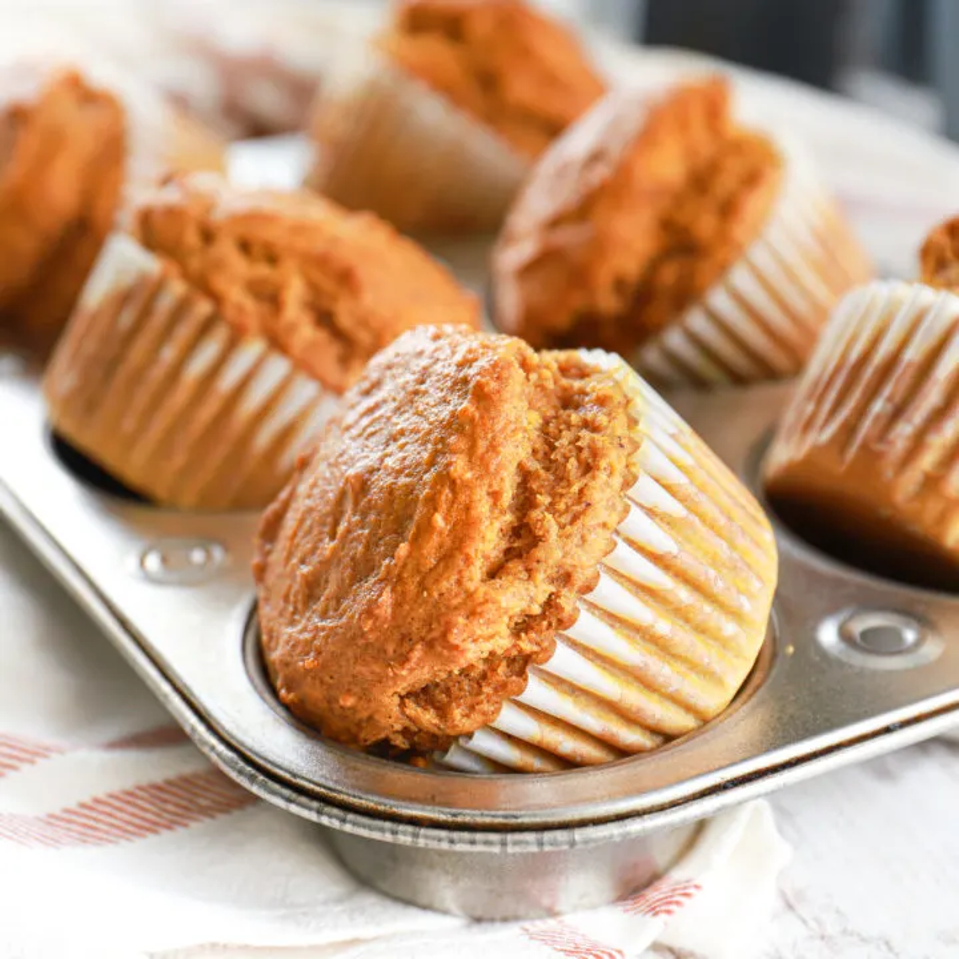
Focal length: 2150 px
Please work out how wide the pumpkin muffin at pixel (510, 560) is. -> 7.5 cm
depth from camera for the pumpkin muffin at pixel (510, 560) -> 30.7 cm
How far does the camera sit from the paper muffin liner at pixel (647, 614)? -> 31.3 cm
